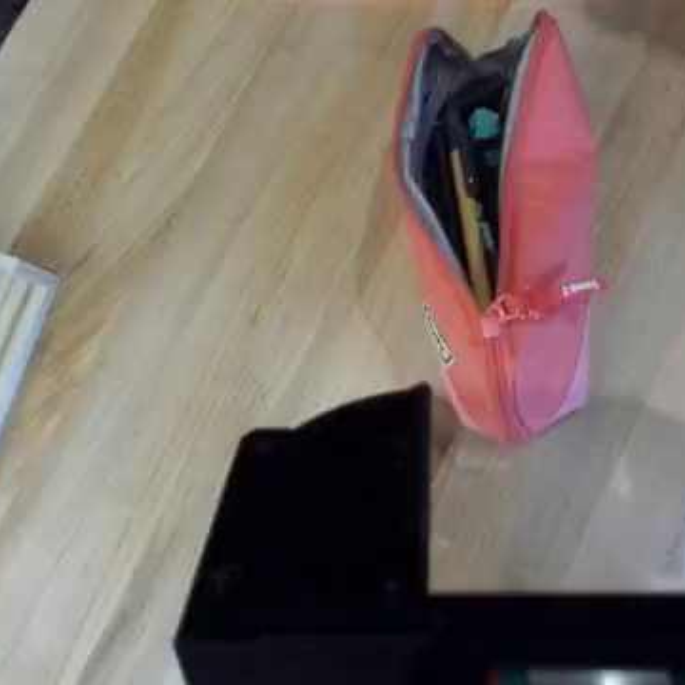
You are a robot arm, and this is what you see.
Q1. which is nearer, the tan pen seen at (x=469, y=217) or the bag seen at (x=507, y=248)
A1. The bag

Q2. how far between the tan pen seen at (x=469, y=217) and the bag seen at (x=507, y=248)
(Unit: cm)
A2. 6.2 cm

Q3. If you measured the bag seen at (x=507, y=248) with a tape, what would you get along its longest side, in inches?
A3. 8.6 in

